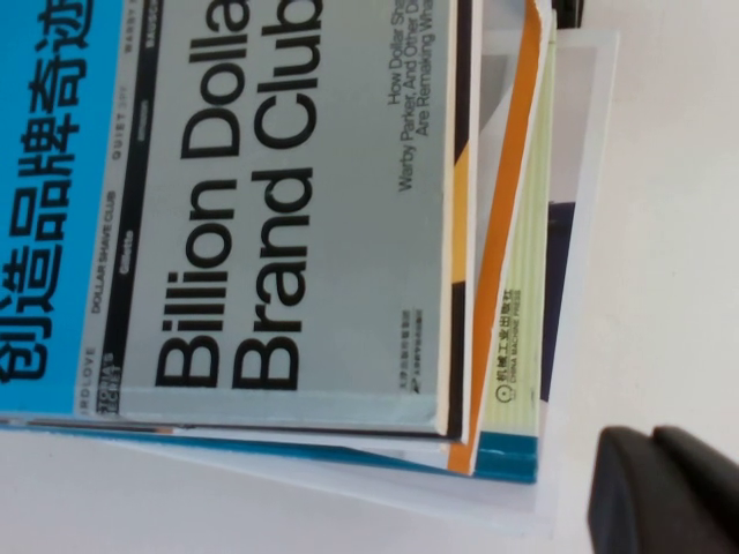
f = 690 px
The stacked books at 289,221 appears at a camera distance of 226 mm.
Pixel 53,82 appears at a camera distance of 265 mm.
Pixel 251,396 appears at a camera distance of 217 mm.
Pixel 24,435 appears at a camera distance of 389 mm.
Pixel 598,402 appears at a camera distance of 311 mm.
